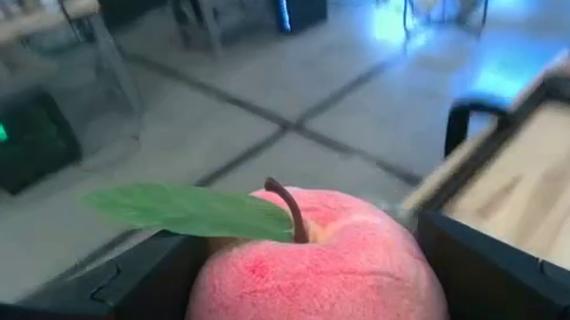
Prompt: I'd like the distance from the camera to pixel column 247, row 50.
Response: 3.49 meters

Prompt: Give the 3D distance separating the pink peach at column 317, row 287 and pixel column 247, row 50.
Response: 3.59 meters

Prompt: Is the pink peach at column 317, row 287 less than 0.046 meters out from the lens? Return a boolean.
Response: false

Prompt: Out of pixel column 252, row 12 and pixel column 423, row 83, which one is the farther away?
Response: pixel column 252, row 12

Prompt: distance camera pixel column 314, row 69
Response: 2.93 meters

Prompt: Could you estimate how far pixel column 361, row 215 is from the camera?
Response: 0.09 meters

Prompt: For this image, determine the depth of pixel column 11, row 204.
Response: 2.18 meters

